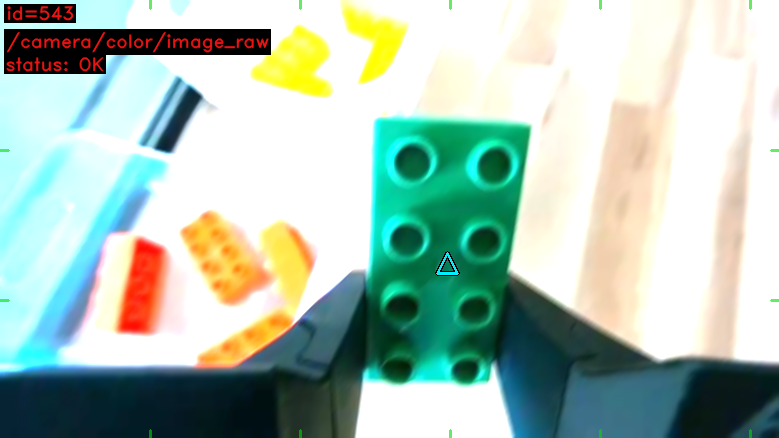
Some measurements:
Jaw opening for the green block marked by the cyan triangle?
Roughly 30 mm.

